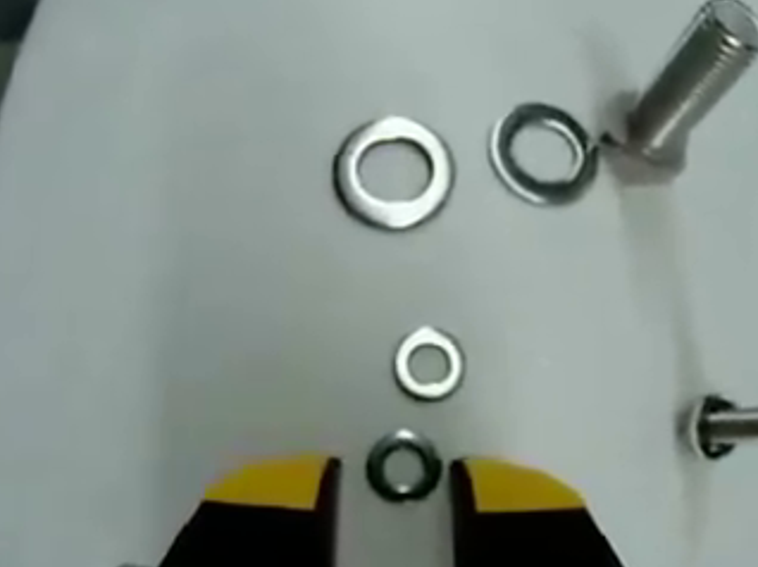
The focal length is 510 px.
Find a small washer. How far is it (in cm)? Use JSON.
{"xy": [551, 117], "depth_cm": 15.3}
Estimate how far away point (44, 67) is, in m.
0.170
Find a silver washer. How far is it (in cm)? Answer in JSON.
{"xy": [387, 213], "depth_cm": 14.3}
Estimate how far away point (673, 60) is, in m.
0.111
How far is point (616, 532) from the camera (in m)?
0.111
